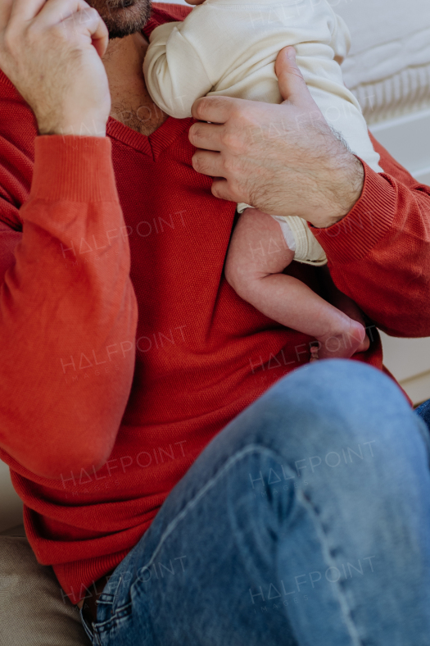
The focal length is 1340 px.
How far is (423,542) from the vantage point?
0.90m

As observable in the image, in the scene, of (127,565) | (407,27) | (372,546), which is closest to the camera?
(372,546)

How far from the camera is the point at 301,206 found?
3.92 feet

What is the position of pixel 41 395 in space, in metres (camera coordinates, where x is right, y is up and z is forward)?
(-0.13, -0.05, 1.04)

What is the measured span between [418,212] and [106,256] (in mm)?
341

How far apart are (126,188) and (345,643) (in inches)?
19.6

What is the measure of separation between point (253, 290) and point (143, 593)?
0.28 metres

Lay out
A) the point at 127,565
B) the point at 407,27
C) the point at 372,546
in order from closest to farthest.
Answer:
the point at 372,546 < the point at 127,565 < the point at 407,27

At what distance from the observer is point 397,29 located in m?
1.64

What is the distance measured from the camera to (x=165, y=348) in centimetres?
120

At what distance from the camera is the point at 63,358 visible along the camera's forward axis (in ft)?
3.40

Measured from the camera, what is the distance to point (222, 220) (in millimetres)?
1245

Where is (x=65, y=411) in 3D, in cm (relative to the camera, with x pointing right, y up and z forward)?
(-11, -7, 104)

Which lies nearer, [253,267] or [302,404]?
[302,404]

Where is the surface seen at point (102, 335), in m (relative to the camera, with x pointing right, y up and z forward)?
(-0.09, -0.01, 1.04)

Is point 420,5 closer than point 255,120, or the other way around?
point 255,120

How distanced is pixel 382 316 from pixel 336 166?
0.16 meters

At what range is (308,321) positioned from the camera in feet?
4.03

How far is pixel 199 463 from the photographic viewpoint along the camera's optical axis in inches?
40.4

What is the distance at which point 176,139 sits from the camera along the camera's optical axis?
4.16 feet

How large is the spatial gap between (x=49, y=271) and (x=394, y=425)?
29 centimetres

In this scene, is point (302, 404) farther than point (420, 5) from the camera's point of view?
No

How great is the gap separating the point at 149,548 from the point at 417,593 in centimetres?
28
